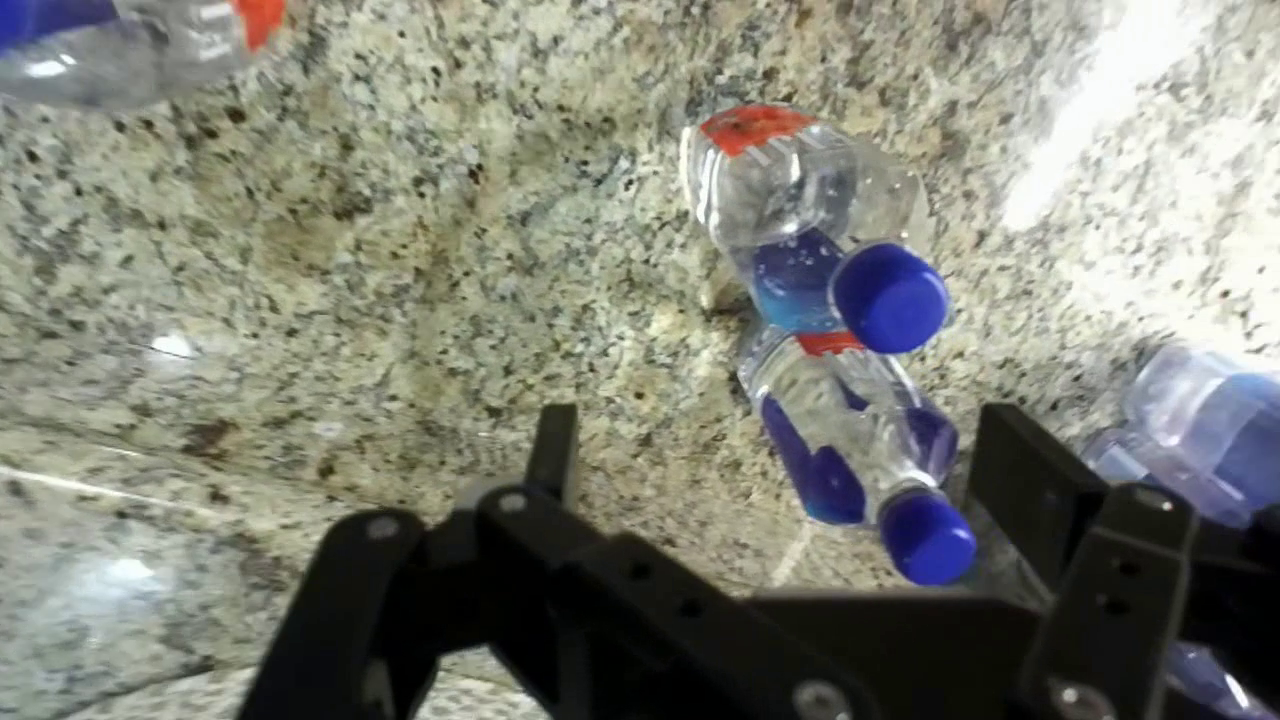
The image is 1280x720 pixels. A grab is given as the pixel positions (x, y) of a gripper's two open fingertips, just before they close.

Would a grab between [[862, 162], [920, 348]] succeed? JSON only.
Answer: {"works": true}

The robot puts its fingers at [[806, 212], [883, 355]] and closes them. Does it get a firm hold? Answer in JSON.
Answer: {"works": true}

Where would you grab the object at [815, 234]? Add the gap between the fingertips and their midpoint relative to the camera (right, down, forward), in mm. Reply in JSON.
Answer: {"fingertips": [[773, 331], [936, 196]], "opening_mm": 68, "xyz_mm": [69, -32, 244]}

